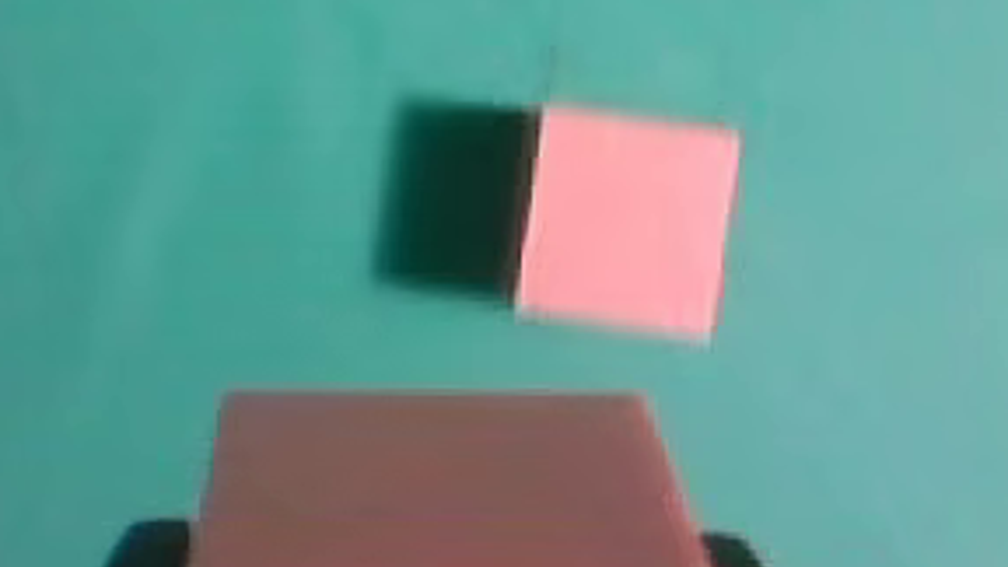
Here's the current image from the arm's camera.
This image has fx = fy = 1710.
(1) I need the width of the cube near [628, 215].
Solution: about 1.2 in
